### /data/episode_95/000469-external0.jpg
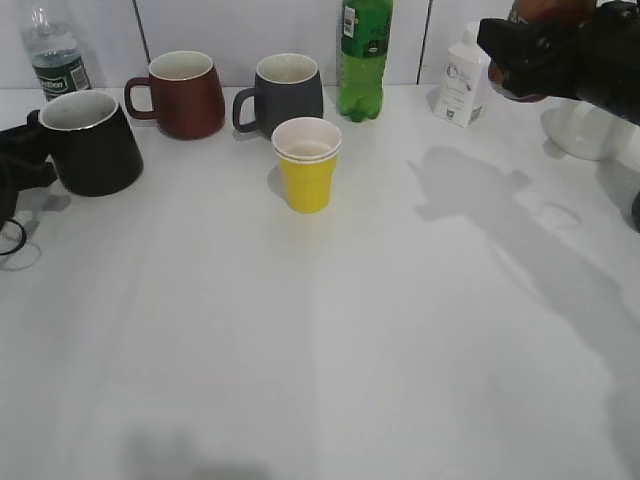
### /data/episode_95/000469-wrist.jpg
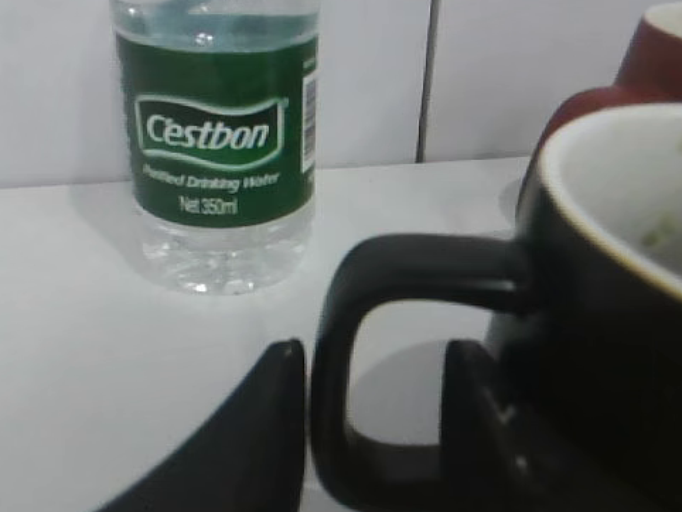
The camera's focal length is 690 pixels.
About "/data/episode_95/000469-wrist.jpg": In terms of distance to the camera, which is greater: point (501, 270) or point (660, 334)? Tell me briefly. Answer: It's point (501, 270).
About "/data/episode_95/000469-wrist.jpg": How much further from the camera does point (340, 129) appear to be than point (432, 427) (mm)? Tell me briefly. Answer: Depth difference is 124 millimeters.
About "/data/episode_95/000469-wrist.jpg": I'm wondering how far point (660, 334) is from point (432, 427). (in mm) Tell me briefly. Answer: Roughly 103 millimeters in a straight line.
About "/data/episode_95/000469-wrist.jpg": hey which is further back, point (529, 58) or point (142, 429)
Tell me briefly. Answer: Point (529, 58).
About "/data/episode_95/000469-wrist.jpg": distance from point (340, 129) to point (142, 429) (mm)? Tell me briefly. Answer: Close to 167 millimeters.
